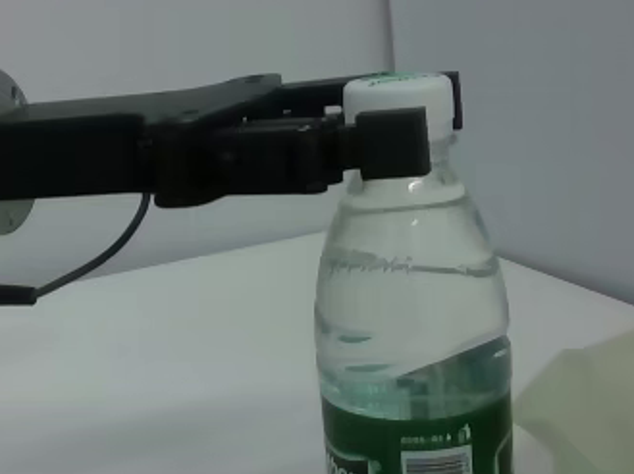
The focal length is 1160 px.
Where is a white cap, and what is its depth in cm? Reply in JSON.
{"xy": [386, 91], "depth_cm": 32.8}
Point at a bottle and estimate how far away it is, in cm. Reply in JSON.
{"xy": [411, 301], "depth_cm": 33.7}
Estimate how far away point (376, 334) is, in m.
0.340
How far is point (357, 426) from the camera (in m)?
0.348
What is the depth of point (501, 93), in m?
0.738
